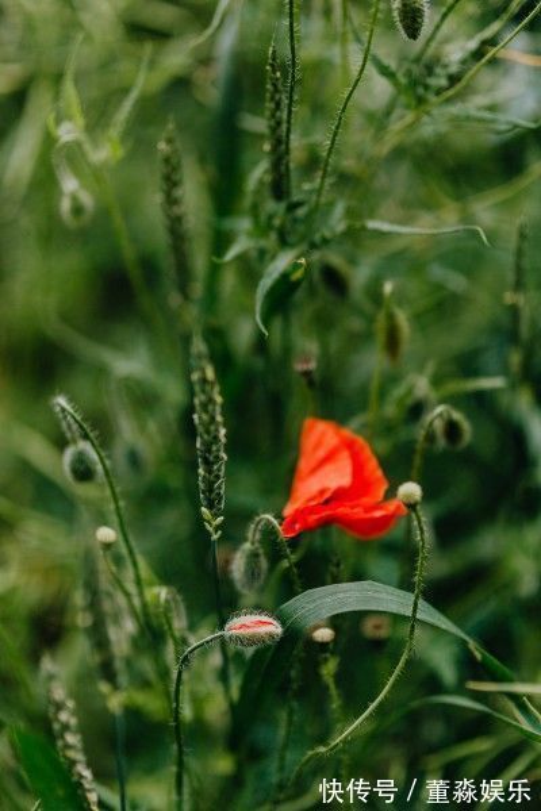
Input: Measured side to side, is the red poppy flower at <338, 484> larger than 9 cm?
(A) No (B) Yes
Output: A
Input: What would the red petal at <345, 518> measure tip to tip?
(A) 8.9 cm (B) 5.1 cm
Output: B
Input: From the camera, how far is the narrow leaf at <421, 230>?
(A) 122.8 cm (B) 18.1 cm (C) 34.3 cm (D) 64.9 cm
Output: D
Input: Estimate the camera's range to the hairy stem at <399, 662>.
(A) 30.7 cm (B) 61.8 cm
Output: B
